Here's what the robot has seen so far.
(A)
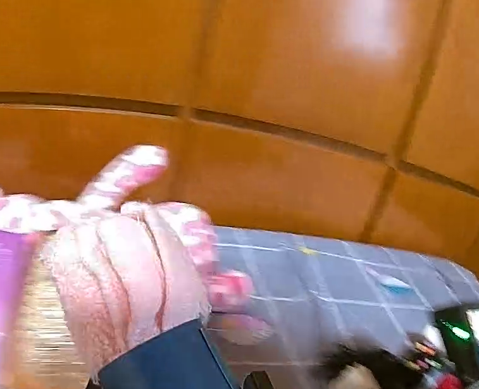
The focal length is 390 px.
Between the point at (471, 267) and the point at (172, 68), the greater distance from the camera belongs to the point at (471, 267).
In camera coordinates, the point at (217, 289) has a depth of 40.5 cm.
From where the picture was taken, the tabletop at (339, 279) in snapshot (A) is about 56.6 cm away.
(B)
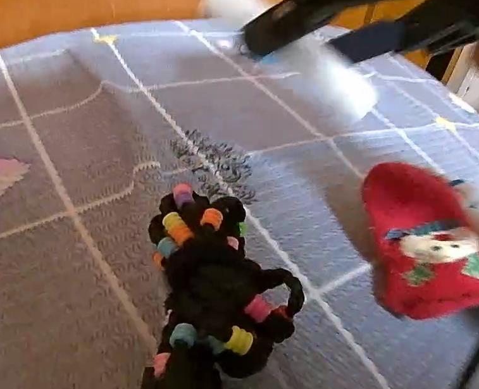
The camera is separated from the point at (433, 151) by 35.4 cm.
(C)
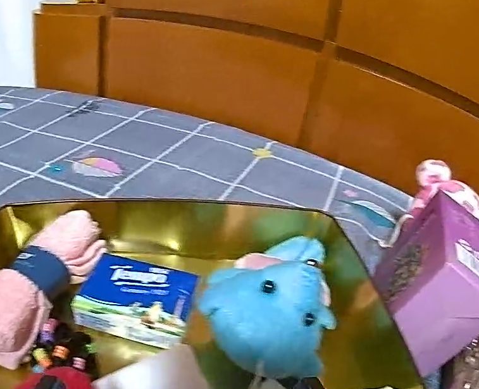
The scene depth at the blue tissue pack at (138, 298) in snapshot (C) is 23.1 cm.
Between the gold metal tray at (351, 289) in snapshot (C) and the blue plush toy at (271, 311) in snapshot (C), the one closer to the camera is the blue plush toy.
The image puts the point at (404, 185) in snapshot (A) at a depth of 72.8 cm.
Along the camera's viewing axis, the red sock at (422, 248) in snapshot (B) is 18.5 cm out.
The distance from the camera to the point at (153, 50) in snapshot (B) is 36.6 cm.
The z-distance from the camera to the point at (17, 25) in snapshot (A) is 41.7 cm.
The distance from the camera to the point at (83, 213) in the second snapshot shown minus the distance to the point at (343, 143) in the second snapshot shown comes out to -11.4 cm.
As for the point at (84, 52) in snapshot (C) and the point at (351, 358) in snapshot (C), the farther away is the point at (84, 52) in snapshot (C).
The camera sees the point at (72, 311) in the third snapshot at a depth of 24.5 cm.
